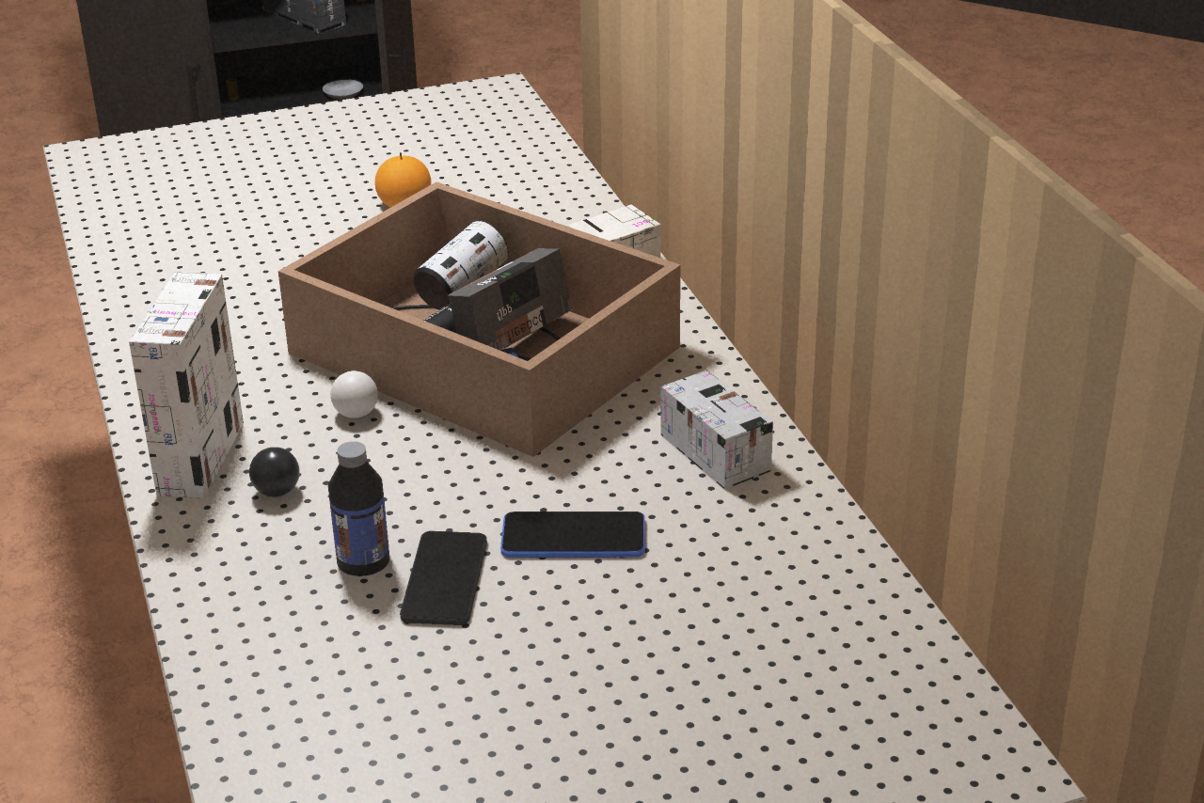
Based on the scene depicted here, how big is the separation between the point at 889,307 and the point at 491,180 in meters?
0.821

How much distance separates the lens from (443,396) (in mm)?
2271

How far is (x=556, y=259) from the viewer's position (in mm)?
2421

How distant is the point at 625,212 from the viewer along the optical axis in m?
2.584

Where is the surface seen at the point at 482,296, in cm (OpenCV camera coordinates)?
(-14.6, -12.8, 231.6)

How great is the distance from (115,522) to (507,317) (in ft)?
3.887

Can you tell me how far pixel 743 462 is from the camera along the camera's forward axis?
2154 millimetres

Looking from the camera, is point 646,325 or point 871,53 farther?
point 646,325

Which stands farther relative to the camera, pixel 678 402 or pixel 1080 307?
pixel 678 402

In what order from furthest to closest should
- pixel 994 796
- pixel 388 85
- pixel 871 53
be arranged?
pixel 388 85
pixel 871 53
pixel 994 796

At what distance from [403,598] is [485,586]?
0.291 feet

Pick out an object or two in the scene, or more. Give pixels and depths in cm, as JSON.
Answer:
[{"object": "phone", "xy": [444, 578], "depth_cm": 201.9}]

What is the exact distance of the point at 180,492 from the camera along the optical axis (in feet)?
7.088

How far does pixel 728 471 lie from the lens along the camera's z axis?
7.047 ft

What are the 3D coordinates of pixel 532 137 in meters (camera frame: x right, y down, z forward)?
(-0.107, -0.409, 2.946)

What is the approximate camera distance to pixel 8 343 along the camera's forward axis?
3.748 m

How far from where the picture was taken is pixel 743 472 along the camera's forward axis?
2162 millimetres

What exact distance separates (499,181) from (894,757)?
51.10 inches
